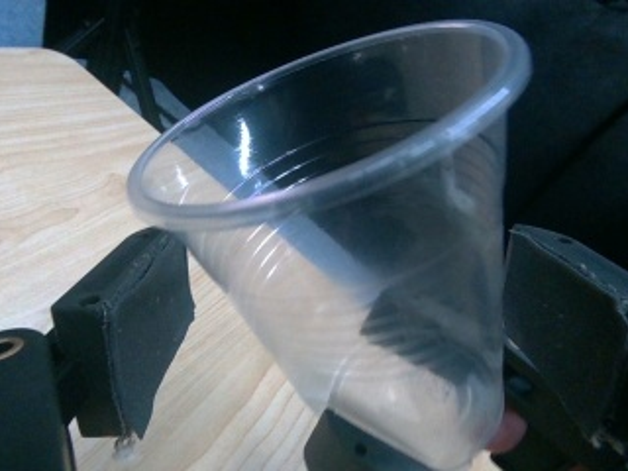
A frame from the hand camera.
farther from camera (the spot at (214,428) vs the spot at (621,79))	the spot at (621,79)
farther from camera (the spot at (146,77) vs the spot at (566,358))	the spot at (146,77)
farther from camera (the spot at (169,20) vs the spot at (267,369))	the spot at (169,20)
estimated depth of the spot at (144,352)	0.075 meters
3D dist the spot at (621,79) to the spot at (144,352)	0.943 meters
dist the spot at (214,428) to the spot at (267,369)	0.054 meters
